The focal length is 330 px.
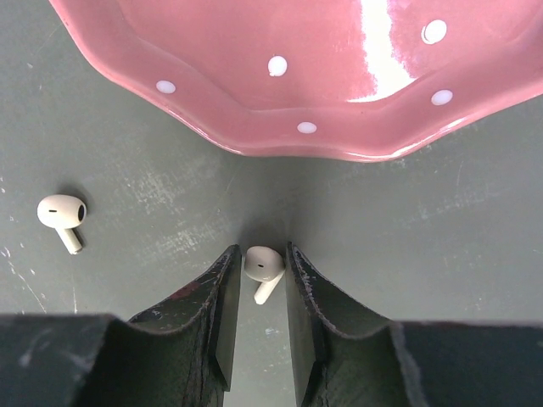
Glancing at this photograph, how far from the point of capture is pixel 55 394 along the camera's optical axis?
1.15 inches

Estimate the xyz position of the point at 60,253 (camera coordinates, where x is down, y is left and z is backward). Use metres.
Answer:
(0.024, 0.107, -0.166)

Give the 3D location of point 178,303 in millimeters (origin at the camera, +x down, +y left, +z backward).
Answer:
(24, 23, -82)

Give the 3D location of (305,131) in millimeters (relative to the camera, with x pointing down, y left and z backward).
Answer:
(-25, -11, -111)

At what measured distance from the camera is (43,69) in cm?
13.1

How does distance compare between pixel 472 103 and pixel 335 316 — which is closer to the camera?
pixel 335 316

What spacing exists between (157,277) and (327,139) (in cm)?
11.0

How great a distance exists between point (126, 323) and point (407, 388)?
0.030 meters

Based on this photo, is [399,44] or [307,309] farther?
[399,44]

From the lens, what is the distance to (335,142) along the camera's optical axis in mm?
108

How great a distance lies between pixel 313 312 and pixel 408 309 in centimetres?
9.9

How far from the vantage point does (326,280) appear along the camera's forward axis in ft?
0.334

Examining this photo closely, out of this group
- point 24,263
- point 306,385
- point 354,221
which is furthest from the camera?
point 24,263

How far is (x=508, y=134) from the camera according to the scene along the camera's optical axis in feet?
0.398

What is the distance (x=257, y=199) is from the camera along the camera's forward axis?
14.3 cm

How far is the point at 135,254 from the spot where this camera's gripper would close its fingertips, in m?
0.064

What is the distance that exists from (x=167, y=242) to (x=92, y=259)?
0.042 meters

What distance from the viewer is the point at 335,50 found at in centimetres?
10.9

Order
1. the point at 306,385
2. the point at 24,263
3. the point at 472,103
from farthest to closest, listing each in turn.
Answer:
1. the point at 24,263
2. the point at 472,103
3. the point at 306,385

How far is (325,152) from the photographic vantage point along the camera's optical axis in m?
0.108

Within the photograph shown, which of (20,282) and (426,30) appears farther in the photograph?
(20,282)

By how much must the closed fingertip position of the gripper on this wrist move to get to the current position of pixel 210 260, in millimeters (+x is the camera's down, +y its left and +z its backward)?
(6, 25, -8)

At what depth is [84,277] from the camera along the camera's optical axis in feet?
0.559

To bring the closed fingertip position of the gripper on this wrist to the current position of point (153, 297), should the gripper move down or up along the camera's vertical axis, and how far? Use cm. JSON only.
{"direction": "down", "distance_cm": 2.7}

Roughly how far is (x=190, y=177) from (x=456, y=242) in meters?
0.117

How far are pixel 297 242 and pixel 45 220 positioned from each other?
0.111 meters

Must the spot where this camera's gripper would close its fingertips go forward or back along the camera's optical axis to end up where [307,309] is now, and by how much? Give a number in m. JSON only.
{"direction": "back", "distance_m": 0.070}
